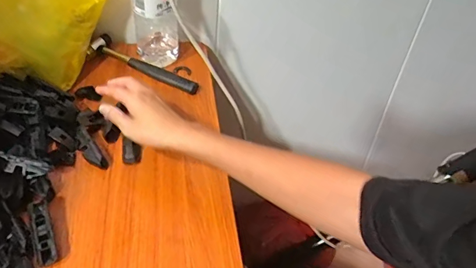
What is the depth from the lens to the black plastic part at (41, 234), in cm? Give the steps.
Edge pixels: (36, 203), (49, 265)
True size across the line of sight ≈ 6.8 cm
Apparent size = √((49 - 36)² + (265 - 203)²) = 63 px
Focal length ≈ 390 px
Distance = focal length · true size / apparent size = 390 · 6.8 / 63 = 42.1 cm
